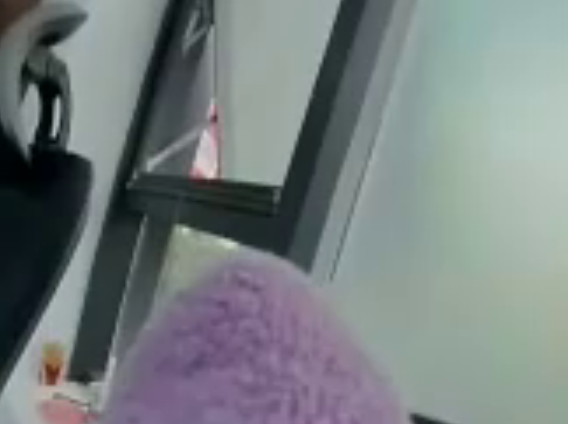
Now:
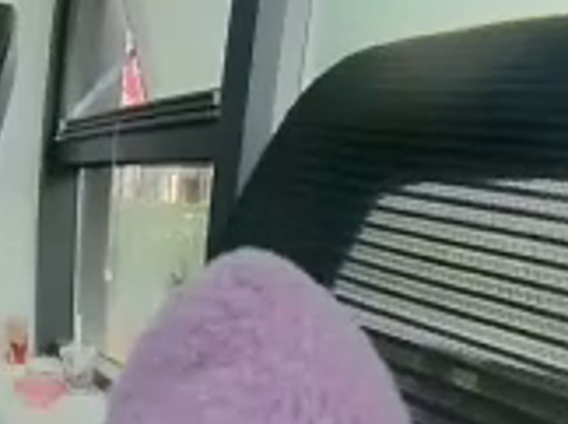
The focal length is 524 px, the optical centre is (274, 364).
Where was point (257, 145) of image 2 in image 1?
[306, 246]
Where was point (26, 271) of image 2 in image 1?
[73, 300]
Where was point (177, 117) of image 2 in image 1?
[238, 202]
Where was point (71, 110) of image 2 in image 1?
[147, 161]
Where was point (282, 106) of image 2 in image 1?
[336, 213]
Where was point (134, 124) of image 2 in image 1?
[200, 196]
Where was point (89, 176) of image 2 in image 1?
[151, 225]
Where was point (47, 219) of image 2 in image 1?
[104, 252]
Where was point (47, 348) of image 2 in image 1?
[79, 377]
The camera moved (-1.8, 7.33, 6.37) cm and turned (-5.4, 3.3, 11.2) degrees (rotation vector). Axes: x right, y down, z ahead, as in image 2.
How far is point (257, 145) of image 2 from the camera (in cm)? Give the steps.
In image 1: (306, 246)
Lens distortion: too large to triangulate
Depth by eye ≈ 88.2 cm
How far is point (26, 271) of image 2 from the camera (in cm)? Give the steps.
In image 1: (73, 300)
Lens distortion: too large to triangulate
Depth by eye ≈ 164.3 cm
